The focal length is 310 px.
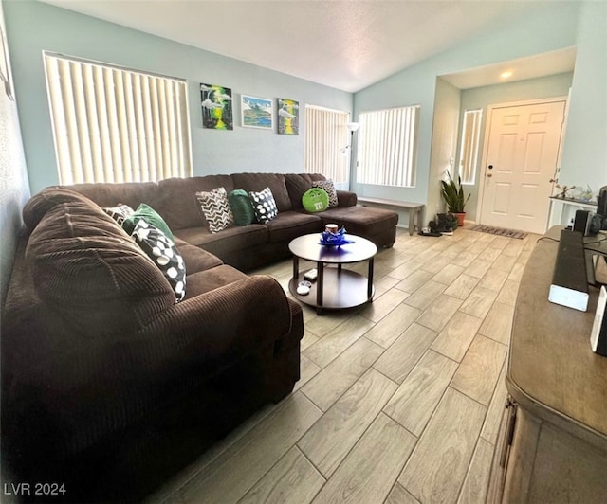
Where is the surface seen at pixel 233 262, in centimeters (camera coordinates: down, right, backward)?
(10, -67, -294)

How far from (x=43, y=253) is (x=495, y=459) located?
1719 mm

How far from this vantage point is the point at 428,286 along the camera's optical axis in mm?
2834

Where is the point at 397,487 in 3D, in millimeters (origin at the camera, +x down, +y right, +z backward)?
(858, 344, -1117)

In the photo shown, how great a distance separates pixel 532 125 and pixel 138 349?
5.82 meters

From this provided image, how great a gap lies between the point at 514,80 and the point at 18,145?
5.97 m

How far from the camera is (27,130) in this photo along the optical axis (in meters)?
2.47

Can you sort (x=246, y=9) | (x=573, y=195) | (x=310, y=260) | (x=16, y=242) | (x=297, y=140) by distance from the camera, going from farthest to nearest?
(x=297, y=140), (x=573, y=195), (x=246, y=9), (x=310, y=260), (x=16, y=242)

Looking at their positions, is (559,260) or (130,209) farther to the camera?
(130,209)

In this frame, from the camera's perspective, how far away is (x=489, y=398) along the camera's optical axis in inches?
60.5

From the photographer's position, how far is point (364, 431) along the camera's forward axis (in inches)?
52.9

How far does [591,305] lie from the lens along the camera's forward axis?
0.96 metres

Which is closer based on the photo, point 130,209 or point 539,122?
point 130,209

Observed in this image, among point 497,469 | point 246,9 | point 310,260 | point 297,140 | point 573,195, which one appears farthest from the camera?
point 297,140

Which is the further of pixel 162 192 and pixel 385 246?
pixel 385 246

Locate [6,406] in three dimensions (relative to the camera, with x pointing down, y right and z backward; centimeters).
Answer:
(37, -71, -73)

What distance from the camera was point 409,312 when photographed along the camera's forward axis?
7.78ft

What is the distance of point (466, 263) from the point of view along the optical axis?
11.4ft

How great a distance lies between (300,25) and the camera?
3055 mm

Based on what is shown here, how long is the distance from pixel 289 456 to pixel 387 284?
190 cm

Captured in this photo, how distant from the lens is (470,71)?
413 centimetres

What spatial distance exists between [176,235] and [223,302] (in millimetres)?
1954

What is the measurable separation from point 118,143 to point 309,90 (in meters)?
2.78
